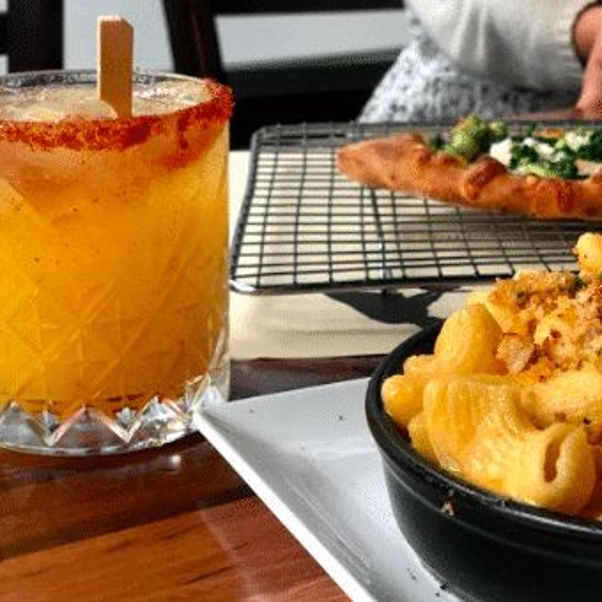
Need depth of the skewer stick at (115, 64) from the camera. 26.8 inches or so.
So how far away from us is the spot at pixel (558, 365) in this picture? The depth is 24.6 inches.
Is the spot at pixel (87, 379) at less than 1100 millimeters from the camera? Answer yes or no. Yes.
